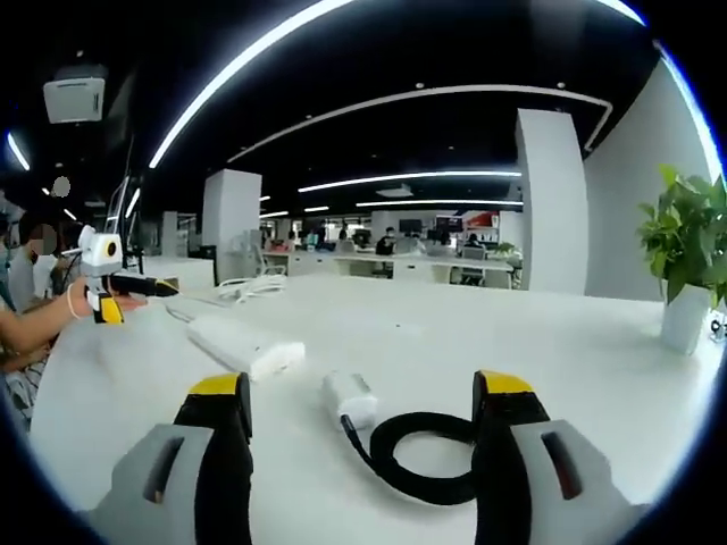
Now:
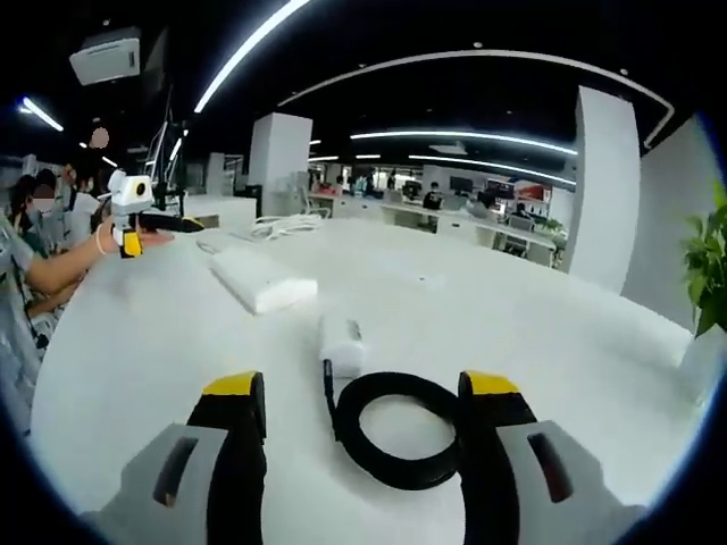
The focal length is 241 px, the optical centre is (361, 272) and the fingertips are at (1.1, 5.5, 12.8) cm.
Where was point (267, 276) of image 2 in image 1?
[255, 342]
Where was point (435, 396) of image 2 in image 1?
[453, 426]
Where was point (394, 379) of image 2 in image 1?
[413, 419]
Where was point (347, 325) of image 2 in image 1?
[353, 379]
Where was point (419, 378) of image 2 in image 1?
[435, 413]
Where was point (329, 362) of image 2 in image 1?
[348, 417]
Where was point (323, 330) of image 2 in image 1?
[333, 388]
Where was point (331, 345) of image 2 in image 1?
[346, 401]
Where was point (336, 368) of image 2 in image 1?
[354, 421]
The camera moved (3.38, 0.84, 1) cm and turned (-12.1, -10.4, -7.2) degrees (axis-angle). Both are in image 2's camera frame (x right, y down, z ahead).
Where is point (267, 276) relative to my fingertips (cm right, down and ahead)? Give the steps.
Same point in image 1: (255, 342)
Lens distortion: too large to triangulate
Depth by eye ≈ 29.3 cm
Right of the camera ≈ -12.1 cm
Down from the camera ≈ 0.5 cm
From the fingertips = (right, down, depth) - fingertips = (-12.1, 0.5, 29.3) - (1.1, 5.5, 12.8) = (-13.2, -5.0, 16.5) cm
Would the fingertips close on that exact spot? no
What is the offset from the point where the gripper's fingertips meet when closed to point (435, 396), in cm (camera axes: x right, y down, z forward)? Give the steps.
Same point in image 1: (453, 426)
Lens distortion: too large to triangulate
Depth by eye ≈ 15.5 cm
Right of the camera ≈ 5.5 cm
Down from the camera ≈ 9.3 cm
From the fingertips = (right, down, depth) - fingertips = (5.5, 9.3, 15.5) - (1.1, 5.5, 12.8) = (4.4, 3.8, 2.7) cm
Would the fingertips close on that exact spot? no
